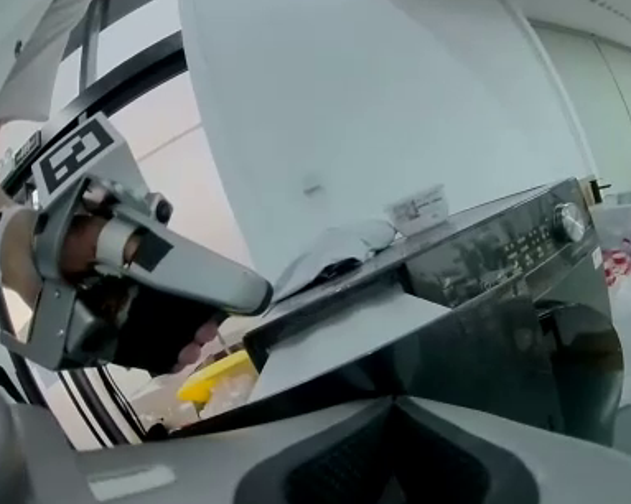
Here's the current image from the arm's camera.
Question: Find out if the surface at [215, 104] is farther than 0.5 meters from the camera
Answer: Yes.

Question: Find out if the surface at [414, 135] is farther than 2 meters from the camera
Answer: No.

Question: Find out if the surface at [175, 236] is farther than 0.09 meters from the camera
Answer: Yes.

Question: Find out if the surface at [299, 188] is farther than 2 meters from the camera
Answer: No.

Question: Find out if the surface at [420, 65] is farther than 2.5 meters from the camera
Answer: No.

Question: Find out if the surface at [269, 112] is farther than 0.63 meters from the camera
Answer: Yes.

